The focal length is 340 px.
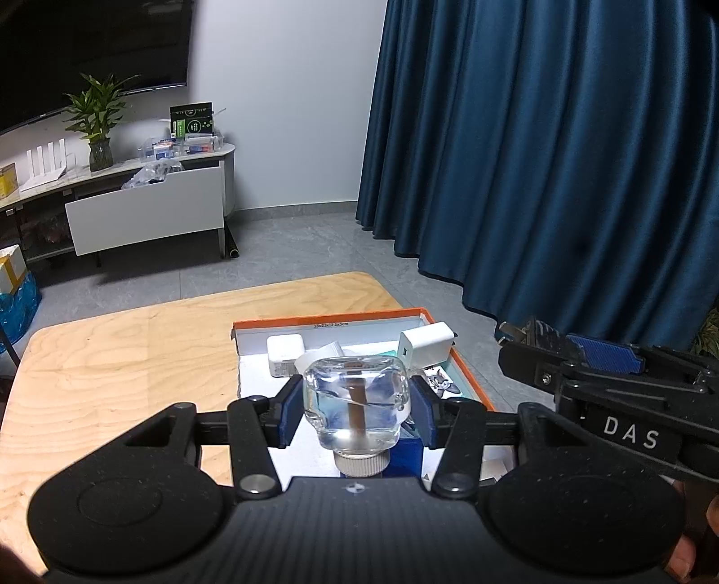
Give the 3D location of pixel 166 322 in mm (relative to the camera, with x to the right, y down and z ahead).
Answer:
(-256, 17, 392)

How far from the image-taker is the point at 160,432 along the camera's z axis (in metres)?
0.080

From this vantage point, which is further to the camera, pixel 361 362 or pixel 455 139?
pixel 455 139

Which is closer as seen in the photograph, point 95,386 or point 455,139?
point 95,386

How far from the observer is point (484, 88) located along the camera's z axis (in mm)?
912

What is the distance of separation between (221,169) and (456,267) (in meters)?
0.965

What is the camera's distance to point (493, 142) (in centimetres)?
99.2

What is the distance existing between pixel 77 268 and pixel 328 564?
1.709 metres

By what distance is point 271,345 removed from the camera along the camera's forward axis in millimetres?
345

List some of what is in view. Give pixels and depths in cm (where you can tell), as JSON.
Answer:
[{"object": "orange-rimmed box", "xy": [467, 379], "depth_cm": 32.5}, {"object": "wooden worktop", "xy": [121, 360], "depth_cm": 32.7}, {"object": "clear glass bottle", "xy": [356, 402]}]

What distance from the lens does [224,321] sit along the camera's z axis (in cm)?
40.9

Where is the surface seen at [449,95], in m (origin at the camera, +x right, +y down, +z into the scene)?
(0.357, -0.845, 1.082)

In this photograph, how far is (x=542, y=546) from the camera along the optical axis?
0.038 metres

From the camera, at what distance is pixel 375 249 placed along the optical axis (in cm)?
154.2

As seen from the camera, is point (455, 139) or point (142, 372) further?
point (455, 139)

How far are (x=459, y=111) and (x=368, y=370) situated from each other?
119.1 cm

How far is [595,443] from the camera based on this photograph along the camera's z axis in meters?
0.063

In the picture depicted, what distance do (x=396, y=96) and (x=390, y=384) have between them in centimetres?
149.5
